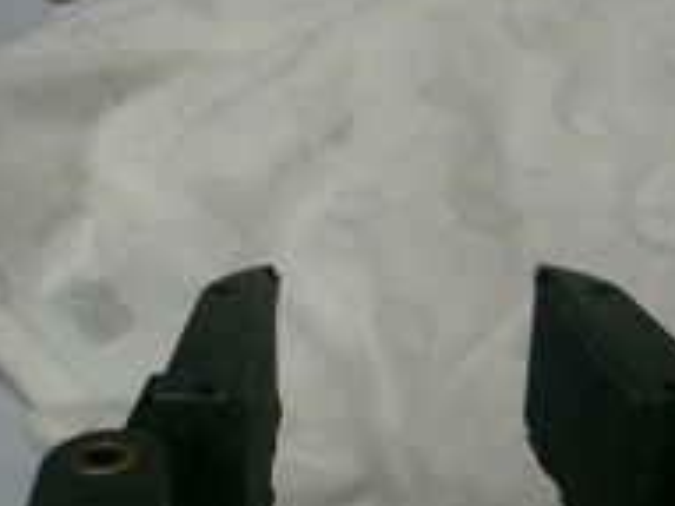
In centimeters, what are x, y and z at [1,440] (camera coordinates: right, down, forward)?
(-7.5, 4.2, 16.9)

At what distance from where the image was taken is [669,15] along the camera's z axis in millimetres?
246

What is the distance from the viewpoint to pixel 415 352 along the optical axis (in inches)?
6.71

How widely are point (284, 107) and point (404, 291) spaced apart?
3.21 inches

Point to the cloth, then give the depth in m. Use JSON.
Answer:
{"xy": [510, 118], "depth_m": 0.220}

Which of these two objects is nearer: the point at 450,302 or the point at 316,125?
the point at 450,302

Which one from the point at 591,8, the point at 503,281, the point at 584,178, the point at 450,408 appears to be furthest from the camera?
the point at 591,8

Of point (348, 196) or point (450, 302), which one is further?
point (348, 196)

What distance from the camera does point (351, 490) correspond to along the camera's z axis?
5.91 inches

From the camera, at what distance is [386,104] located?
0.228 metres

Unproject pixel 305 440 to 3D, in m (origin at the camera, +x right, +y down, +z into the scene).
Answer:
(-0.007, 0.039, 0.158)

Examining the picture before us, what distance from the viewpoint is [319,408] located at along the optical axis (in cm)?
16.3

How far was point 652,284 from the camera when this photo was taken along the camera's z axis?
0.573ft

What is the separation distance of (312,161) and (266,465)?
0.142 m

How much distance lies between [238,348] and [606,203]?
138 mm

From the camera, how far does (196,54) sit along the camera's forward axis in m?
0.263

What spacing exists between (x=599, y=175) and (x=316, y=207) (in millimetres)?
75

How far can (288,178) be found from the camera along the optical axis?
0.214 m
